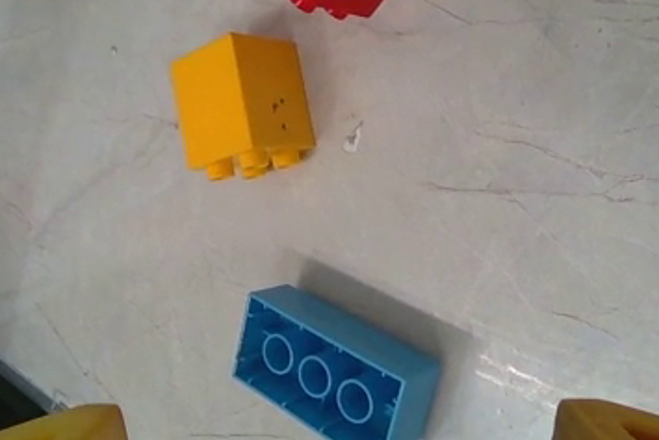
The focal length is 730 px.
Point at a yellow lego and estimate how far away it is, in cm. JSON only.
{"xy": [242, 86], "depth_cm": 23.2}
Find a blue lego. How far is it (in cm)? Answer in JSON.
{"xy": [361, 387], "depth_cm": 22.4}
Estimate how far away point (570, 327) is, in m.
0.20
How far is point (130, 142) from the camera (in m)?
0.32
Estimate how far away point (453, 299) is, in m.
0.22
